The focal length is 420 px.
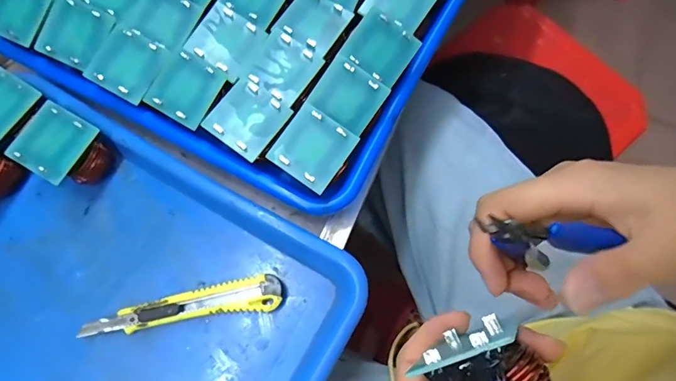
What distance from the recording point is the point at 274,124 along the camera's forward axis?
29.1cm

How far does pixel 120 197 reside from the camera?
325 mm

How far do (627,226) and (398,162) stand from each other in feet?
0.902

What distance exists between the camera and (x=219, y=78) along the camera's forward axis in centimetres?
29.9

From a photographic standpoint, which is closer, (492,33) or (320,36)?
(320,36)

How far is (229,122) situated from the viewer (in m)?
0.290

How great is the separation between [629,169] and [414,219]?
260 mm

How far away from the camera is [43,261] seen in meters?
0.315

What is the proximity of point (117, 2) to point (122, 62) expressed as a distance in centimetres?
5.9

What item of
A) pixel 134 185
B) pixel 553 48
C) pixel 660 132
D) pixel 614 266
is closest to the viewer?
pixel 614 266

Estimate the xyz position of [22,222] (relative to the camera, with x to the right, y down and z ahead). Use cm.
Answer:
(-24.3, 2.5, 32.3)

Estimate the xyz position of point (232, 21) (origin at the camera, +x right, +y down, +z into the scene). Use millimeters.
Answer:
(-78, -126, 312)

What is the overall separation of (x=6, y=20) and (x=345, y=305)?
335 mm

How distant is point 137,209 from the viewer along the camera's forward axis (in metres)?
0.322

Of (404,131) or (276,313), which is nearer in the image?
(276,313)

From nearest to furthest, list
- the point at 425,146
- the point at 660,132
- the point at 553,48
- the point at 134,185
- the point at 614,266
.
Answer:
the point at 614,266
the point at 134,185
the point at 425,146
the point at 553,48
the point at 660,132

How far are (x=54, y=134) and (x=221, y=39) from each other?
134mm

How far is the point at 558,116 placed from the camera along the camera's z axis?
1.735ft

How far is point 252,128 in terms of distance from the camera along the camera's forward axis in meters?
0.289

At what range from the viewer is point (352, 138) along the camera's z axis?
280 millimetres

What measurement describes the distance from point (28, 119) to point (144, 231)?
11.3 centimetres

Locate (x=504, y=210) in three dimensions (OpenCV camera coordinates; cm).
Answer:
(7.1, 0.8, 17.9)
